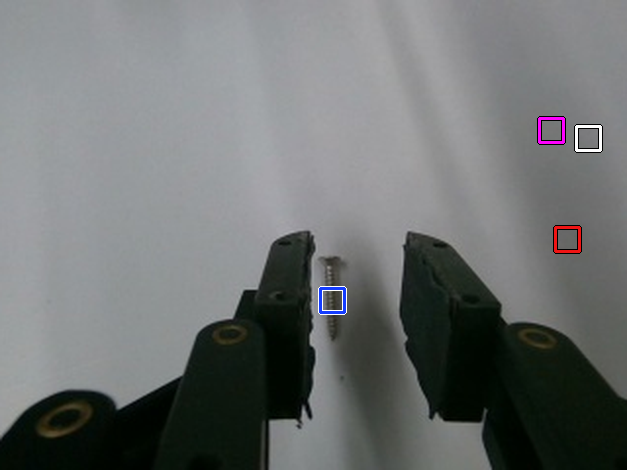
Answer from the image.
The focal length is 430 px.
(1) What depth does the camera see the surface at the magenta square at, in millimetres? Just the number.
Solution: 141
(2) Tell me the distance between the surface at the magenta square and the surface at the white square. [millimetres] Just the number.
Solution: 12
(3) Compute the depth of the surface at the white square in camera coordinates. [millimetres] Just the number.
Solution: 139
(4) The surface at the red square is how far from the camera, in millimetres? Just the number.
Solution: 131
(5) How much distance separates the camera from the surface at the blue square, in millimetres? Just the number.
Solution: 133
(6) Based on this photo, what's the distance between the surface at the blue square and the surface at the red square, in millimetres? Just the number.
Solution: 75
